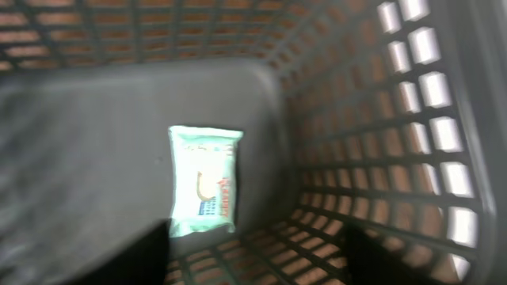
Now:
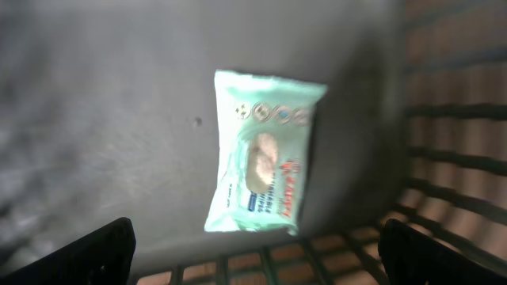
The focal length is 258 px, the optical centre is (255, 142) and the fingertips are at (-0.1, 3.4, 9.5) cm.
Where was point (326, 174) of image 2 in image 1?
[250, 188]
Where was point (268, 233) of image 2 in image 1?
[214, 232]
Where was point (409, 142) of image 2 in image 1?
[299, 164]
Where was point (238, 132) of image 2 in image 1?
[188, 162]
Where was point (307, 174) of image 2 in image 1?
[237, 188]
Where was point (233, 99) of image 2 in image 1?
[184, 141]
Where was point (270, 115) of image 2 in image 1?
[209, 150]
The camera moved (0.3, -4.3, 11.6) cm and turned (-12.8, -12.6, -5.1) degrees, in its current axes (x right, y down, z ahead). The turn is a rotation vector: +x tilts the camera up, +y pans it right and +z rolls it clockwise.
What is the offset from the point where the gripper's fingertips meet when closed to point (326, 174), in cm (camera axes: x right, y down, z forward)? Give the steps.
In image 1: (250, 188)
Lens distortion: small
Without the rotation = (250, 188) rotated by (12.8, 12.6, 5.1) degrees = (306, 132)
Parallax in y = 132 - 174 = -42 px
Pixels from centre = 132 - 142 = -10 px
Depth = (focal length * move down - pixels from centre * move ahead) / parallax = (258 * (-4.3) - (-10) * 11.6) / (-42) = (-1109.4 - (-116)) / (-42) = -993.4 / (-42) = 23.7 cm
Right of the camera = (x - centre x) * depth / focal length = (326 - 255) * 23.7 / 258 = 6.5 cm
Down from the camera = (y - centre y) * depth / focal length = (174 - 142) * 23.7 / 258 = 2.9 cm
Offset = (right, down, depth) - fingertips = (6.5, 2.9, 23.7) - (-0.1, 3.4, 9.5) = (6.6, -0.5, 14.2) cm
Would the fingertips close on that exact spot? no
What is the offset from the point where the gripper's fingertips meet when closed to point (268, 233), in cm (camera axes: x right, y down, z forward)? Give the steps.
In image 1: (214, 232)
Lens distortion: small
Without the rotation = (214, 232) rotated by (12.8, 12.6, 5.1) degrees = (267, 169)
Parallax in y = 169 - 233 = -64 px
Pixels from centre = 169 - 142 = 27 px
Depth = (focal length * move down - pixels from centre * move ahead) / parallax = (258 * (-4.3) - 27 * 11.6) / (-64) = (-1109.4 - 313.2) / (-64) = -1422.6 / (-64) = 22.2 cm
Right of the camera = (x - centre x) * depth / focal length = (268 - 255) * 22.2 / 258 = 1.1 cm
Down from the camera = (y - centre y) * depth / focal length = (233 - 142) * 22.2 / 258 = 7.8 cm
Offset = (right, down, depth) - fingertips = (1.1, 7.8, 22.2) - (-0.1, 3.4, 9.5) = (1.2, 4.4, 12.7) cm
Would the fingertips close on that exact spot? no
